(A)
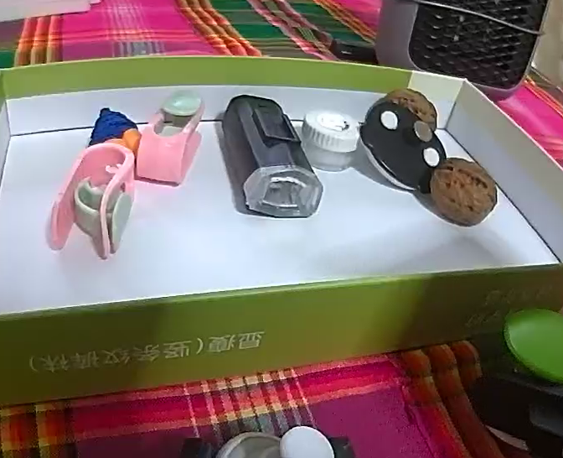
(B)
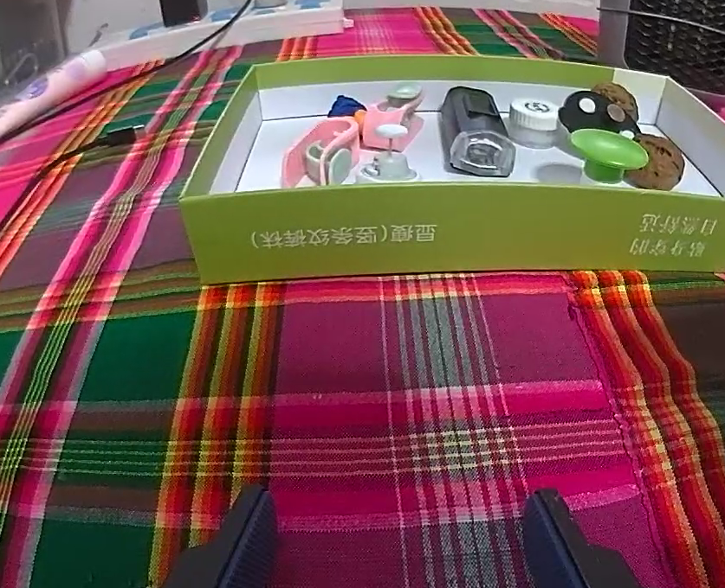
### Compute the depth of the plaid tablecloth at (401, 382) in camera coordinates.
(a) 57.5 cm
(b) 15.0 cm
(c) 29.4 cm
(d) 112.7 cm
b

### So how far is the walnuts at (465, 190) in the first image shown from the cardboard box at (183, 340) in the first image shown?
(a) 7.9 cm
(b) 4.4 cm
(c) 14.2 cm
c

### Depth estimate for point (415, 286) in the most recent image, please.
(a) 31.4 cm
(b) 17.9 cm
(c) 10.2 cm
b

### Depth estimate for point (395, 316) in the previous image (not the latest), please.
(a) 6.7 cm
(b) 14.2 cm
b

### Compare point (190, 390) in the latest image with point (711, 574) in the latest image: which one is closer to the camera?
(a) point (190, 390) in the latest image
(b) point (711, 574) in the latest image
b

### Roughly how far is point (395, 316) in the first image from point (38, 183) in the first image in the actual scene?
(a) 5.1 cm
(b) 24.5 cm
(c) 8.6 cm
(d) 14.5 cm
d

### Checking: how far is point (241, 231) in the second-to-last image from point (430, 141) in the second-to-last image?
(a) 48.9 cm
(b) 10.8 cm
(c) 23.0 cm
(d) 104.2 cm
b

